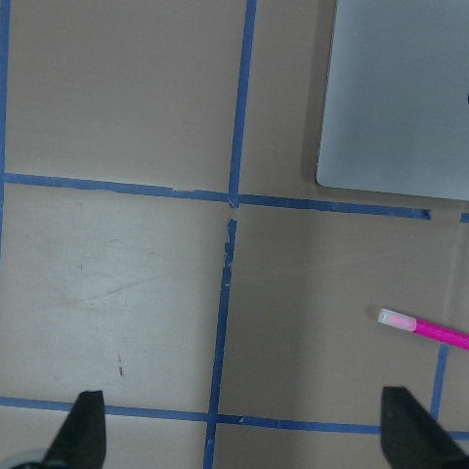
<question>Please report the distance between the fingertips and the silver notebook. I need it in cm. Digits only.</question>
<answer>40.3</answer>
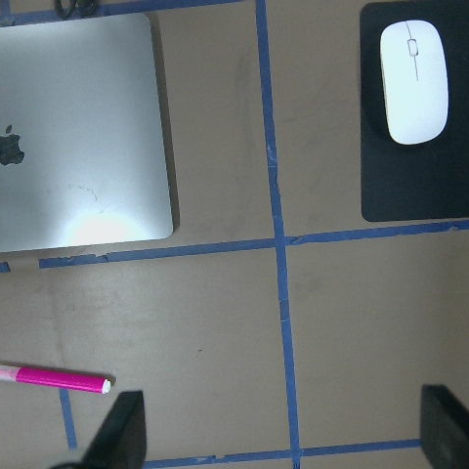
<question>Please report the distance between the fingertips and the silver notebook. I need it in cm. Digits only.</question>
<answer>37.7</answer>
